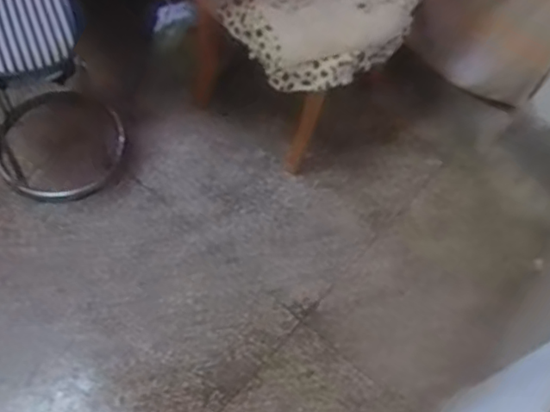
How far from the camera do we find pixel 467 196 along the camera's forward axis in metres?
1.910

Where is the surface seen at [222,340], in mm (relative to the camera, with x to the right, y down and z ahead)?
(-140, 360, 1590)

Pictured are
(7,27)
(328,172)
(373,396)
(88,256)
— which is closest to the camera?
(7,27)

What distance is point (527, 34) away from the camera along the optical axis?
6.081 feet

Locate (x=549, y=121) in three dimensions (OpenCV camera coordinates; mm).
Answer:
(752, -226, 1758)

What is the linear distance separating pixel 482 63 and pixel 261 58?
0.809m

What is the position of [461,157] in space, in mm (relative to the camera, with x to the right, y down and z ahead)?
(606, -152, 2056)

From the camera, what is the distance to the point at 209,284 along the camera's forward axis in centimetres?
167.8

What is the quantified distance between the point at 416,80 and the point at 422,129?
0.156 m

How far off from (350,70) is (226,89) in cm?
56.9

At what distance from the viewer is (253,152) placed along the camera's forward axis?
186.9cm

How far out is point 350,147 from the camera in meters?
2.023

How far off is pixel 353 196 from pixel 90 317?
0.850 meters

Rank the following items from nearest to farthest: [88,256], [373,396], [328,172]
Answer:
[373,396] → [88,256] → [328,172]

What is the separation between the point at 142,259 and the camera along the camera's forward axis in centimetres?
169.2

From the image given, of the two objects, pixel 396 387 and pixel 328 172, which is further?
pixel 328 172

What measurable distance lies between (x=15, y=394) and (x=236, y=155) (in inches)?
36.29

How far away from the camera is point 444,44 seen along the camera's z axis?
1.943 m

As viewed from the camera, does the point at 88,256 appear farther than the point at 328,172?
No

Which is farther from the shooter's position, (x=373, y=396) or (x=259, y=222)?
(x=259, y=222)

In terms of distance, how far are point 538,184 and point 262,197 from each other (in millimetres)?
871

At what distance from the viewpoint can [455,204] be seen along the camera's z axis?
1.881m

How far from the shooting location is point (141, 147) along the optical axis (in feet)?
6.112
